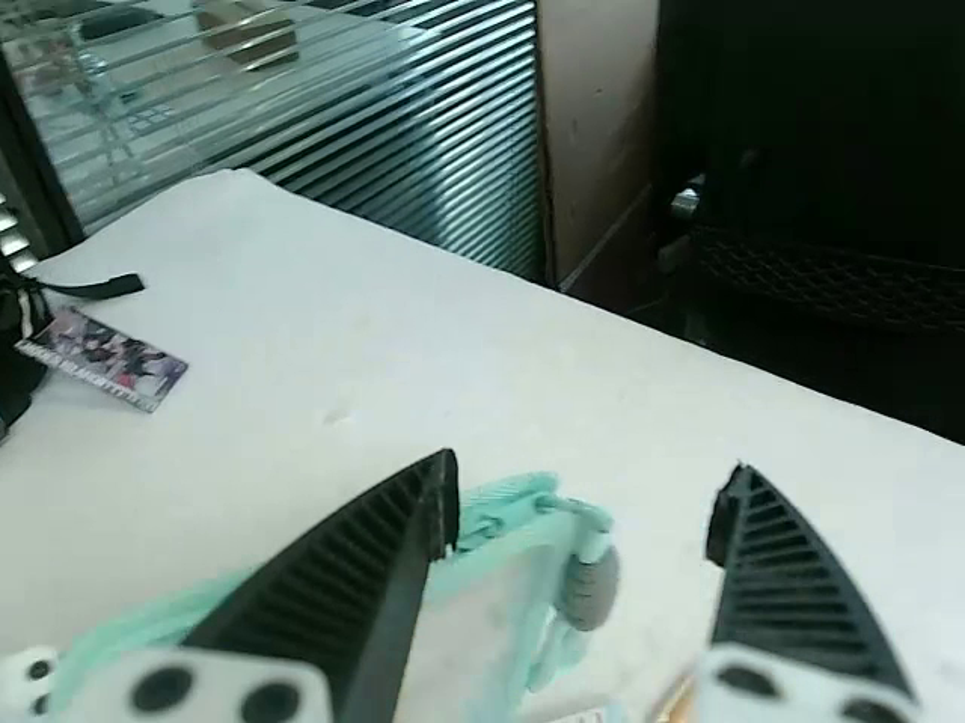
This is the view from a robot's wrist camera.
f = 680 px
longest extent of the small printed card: 9.9 centimetres.
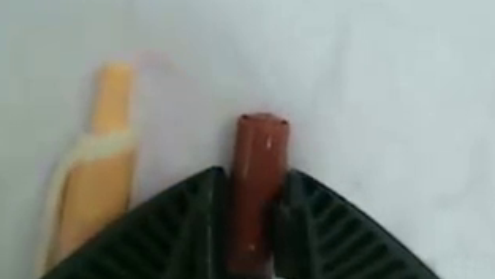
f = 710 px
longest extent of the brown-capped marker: 3.1 centimetres.
